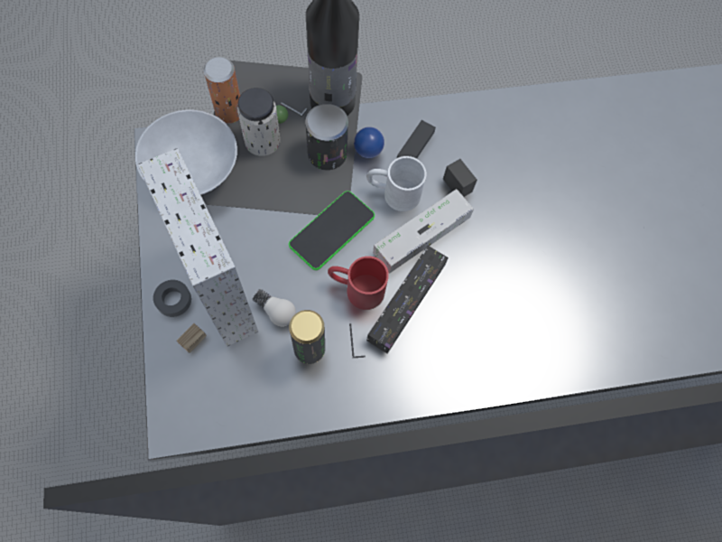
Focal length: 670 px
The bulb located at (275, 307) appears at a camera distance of 1.11 m.
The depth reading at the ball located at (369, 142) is 1.22 m.
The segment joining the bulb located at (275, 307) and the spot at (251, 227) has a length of 0.18 m.
